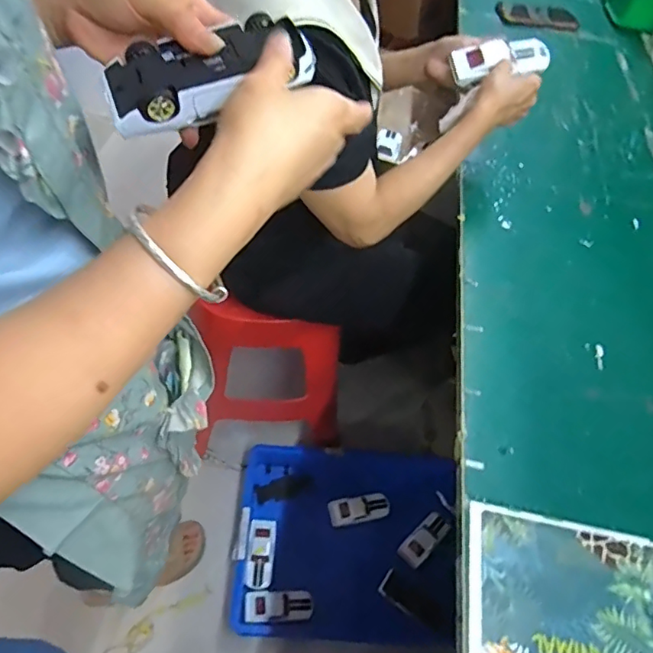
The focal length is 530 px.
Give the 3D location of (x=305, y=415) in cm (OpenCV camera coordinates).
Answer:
(-4.3, 18.5, 111.1)

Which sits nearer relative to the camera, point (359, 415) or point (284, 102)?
point (284, 102)

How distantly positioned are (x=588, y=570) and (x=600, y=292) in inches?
13.58

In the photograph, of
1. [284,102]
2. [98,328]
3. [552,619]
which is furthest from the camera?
[552,619]

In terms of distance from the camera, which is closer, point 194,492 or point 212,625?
point 212,625

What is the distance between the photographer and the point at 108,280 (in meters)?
0.232

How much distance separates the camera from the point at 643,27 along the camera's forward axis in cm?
112.7

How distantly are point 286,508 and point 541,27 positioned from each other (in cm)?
117.5

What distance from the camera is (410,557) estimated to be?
3.801 feet

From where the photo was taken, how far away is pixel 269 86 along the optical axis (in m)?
0.275

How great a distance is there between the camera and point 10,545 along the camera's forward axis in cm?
43.4

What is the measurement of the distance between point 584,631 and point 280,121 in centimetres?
45.7

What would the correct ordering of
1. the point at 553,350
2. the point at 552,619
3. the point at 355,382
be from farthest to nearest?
the point at 355,382 > the point at 553,350 > the point at 552,619

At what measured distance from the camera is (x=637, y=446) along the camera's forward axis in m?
0.561

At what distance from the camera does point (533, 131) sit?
880mm

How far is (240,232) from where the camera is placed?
0.254 m

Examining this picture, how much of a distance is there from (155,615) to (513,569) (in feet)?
2.822

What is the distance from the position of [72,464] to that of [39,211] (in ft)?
0.567

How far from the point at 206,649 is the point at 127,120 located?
3.388 feet

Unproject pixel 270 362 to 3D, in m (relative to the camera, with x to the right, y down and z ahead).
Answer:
(-0.137, 0.088, 1.314)

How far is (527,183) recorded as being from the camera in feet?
2.598

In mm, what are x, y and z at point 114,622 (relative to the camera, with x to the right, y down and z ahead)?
(-402, 562, 1017)

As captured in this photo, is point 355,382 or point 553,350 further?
point 355,382
